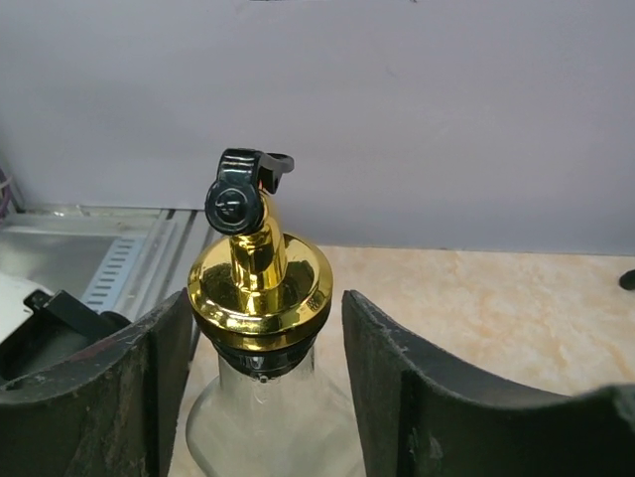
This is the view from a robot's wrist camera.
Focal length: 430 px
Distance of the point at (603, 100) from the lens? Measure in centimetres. 44.4
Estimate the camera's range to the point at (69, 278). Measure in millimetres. 450
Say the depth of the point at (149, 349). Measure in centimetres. 9.3
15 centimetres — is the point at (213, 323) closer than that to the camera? Yes.
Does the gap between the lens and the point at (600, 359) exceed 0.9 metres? No.
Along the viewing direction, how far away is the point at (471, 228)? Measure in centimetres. 54.9
